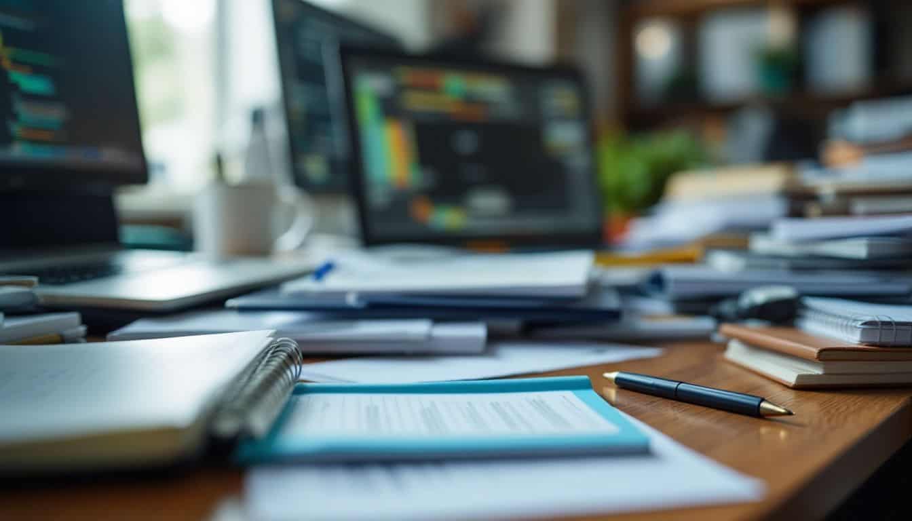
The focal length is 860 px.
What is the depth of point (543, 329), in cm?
74.7
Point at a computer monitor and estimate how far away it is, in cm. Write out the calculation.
Location: (469, 151)
Opposite edges: (349, 117), (596, 186)
Size in pixels = √((596 − 349)² + (186 − 117)²) = 256 px
True size ≈ 33.6 cm
Distance from the camera = focal length × true size / size in pixels = 860 × 33.6 / 256 = 112.9 cm
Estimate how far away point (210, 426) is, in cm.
40.8
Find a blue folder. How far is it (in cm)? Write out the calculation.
Location: (447, 446)
Opposite edges: (239, 446), (644, 434)
Size in pixels = √((644 − 239)² + (446 − 434)²) = 405 px
True size ≈ 19.7 cm
Distance from the camera = focal length × true size / size in pixels = 860 × 19.7 / 405 = 41.8 cm
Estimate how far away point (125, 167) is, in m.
0.869
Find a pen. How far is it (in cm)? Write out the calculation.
Location: (697, 395)
Opposite edges: (603, 375), (792, 413)
Size in pixels = √((792 − 603)² + (413 − 375)²) = 193 px
True size ≈ 11.7 cm
Distance from the camera = focal length × true size / size in pixels = 860 × 11.7 / 193 = 52.1 cm
